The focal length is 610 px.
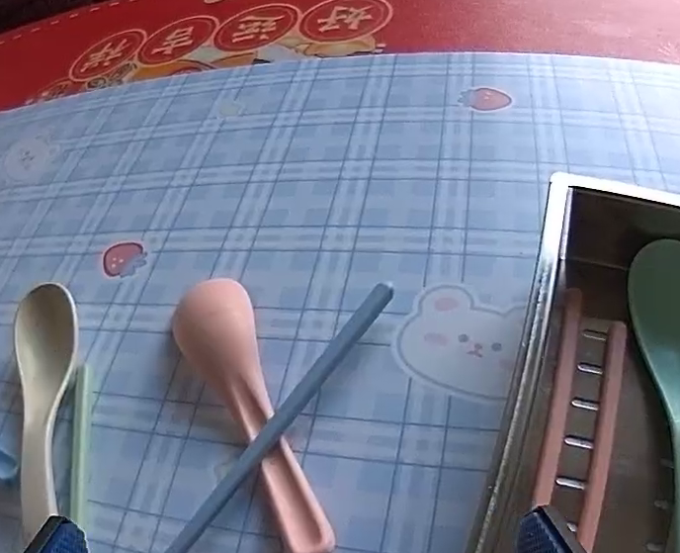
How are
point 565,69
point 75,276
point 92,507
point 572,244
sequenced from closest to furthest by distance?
point 92,507 < point 572,244 < point 75,276 < point 565,69

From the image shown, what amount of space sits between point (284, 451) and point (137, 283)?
0.13 meters

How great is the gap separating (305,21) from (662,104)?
0.891ft

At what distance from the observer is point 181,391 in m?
0.25

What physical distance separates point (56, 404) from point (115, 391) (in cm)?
2.8

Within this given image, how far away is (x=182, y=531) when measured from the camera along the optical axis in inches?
8.21

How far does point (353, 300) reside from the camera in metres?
0.26

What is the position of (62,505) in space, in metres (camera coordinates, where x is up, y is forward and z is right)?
(-0.093, 0.223, -0.116)

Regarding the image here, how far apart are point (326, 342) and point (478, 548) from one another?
0.12 meters

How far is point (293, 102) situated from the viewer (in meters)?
0.38

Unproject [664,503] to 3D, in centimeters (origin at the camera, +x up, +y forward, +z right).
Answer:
(-7.4, 18.1, 11.5)

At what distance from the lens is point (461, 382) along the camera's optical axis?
22.9 centimetres

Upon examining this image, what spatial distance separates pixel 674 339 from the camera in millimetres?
208

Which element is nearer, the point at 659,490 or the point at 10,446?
the point at 659,490

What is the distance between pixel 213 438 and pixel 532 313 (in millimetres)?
130

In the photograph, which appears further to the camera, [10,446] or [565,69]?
[565,69]

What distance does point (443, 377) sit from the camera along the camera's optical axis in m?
0.23

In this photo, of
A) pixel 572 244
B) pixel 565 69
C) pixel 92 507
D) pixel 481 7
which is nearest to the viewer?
pixel 92 507

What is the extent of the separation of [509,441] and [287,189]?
0.20 meters

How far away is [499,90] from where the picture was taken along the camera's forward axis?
34.8 centimetres

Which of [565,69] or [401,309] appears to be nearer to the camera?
[401,309]

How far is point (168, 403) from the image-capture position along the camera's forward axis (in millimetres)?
247

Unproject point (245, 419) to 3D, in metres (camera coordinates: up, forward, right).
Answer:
(-0.054, 0.227, -0.036)
